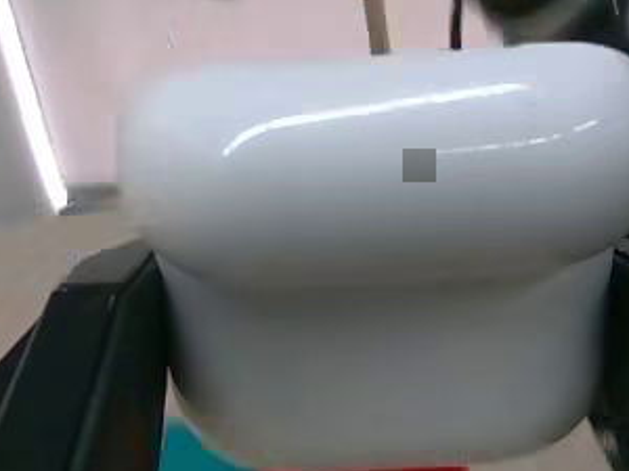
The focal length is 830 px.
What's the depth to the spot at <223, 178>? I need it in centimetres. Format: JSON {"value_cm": 7.5}
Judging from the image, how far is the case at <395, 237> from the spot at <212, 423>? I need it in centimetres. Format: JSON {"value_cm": 3.5}
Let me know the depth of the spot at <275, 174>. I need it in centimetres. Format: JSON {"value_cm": 7.5}
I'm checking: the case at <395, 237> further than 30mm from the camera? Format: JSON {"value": true}
